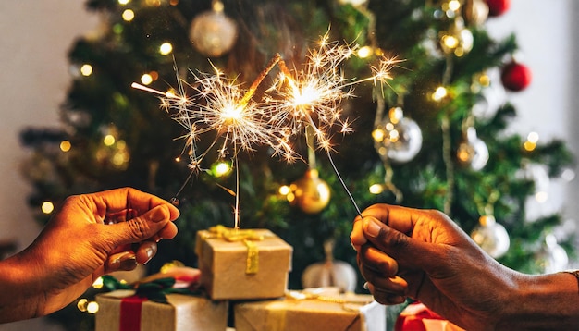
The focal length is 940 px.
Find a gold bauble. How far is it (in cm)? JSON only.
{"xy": [311, 192], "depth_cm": 152.3}
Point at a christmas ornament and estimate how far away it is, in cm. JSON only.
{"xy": [330, 273], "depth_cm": 162.5}
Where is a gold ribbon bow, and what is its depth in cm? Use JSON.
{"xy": [243, 238], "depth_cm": 131.1}
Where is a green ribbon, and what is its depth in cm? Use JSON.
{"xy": [148, 288], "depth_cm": 127.1}
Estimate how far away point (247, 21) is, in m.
1.387
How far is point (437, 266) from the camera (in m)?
1.089
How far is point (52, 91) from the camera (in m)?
1.878
